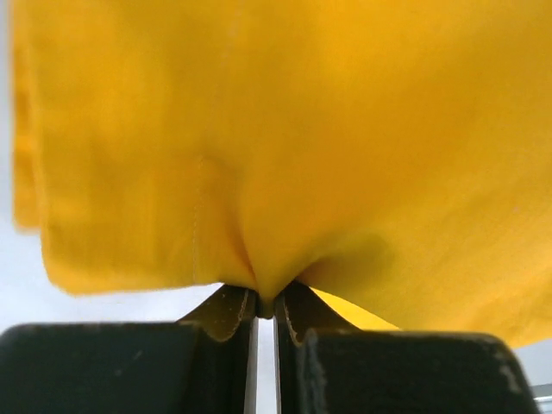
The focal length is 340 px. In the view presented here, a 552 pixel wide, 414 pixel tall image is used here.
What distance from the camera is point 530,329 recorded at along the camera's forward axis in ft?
0.540

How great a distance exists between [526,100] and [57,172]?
163 millimetres

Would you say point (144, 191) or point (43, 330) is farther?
point (144, 191)

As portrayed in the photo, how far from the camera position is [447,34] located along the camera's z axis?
97 millimetres

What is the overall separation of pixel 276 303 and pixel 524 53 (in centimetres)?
10.3

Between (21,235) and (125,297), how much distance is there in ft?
0.213

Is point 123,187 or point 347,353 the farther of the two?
point 123,187

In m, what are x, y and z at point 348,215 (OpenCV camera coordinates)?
(0.025, 0.002, 0.116)

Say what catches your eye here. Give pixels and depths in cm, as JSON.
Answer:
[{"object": "yellow cloth", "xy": [258, 130], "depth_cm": 10.8}]

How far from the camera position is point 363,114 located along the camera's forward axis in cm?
10.7

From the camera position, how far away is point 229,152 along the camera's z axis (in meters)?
0.112

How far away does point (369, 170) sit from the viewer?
4.48 inches

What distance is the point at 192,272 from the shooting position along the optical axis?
0.128m

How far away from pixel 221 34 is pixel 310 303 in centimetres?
7.9

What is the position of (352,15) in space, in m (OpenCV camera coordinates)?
(0.021, -0.054, 0.094)

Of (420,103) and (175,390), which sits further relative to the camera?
(420,103)

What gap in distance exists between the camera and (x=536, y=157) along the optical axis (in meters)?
0.118

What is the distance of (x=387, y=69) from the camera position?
0.101 metres
